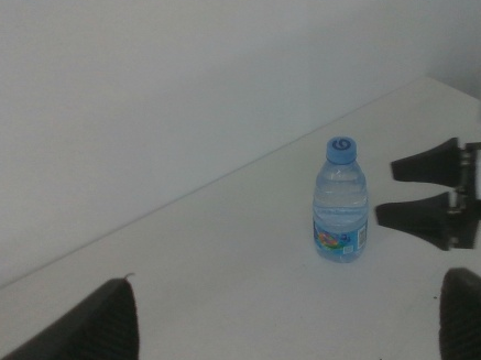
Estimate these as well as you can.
For alignment with the bottle at [340, 214], is a rightward move of the end effector required? Return JSON.
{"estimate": true}
The bottle at [340, 214]: still ahead of the fingertips after they advance 70 centimeters in the direction they face? Return JSON.
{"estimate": false}
